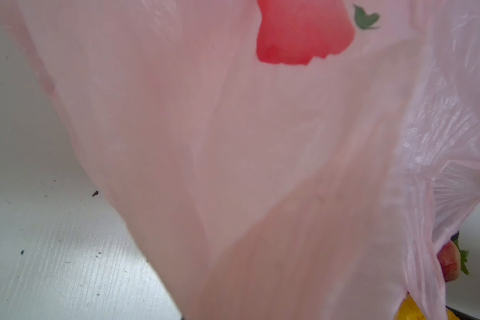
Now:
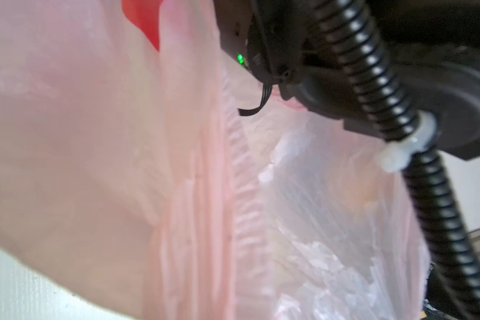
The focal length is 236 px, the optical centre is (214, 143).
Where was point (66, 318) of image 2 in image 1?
[83, 319]
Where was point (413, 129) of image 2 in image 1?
moved
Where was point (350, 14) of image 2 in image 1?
moved
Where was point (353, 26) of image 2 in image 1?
moved
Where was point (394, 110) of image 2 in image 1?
moved
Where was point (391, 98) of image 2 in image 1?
moved
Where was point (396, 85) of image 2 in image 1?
moved
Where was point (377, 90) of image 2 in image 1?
moved
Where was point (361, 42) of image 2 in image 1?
moved
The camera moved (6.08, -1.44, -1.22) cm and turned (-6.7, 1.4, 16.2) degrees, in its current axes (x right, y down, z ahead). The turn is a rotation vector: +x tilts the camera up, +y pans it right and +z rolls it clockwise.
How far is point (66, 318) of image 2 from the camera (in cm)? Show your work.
Match in image 1: (83, 319)
Lens distortion: small, but non-square pixels can throw off triangulation
Depth ≈ 20.6 cm
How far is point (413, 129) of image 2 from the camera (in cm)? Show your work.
Match in image 1: it moved, so can't triangulate
Depth ≈ 5.4 cm
